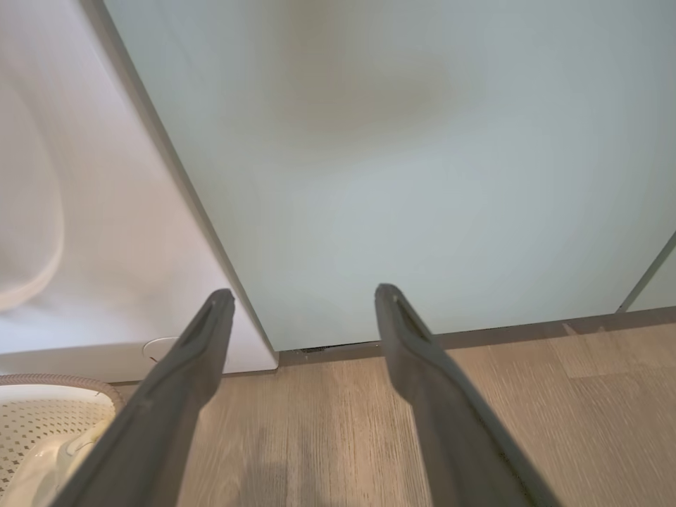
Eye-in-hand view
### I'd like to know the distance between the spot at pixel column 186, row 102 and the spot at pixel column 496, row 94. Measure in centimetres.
about 19.5 centimetres

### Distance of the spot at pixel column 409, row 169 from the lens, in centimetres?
about 25.8 centimetres

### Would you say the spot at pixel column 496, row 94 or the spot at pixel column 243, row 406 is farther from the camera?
the spot at pixel column 243, row 406

